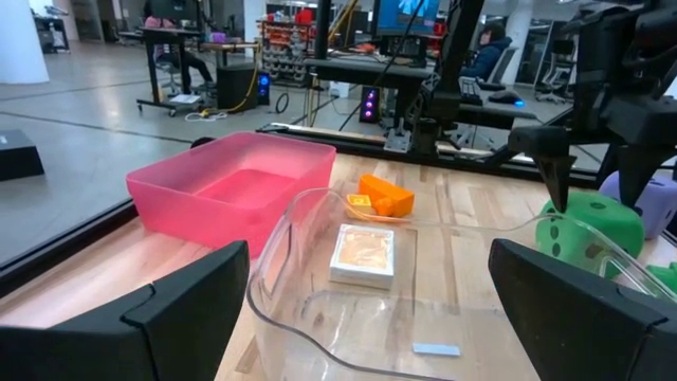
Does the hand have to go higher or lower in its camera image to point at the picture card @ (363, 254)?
down
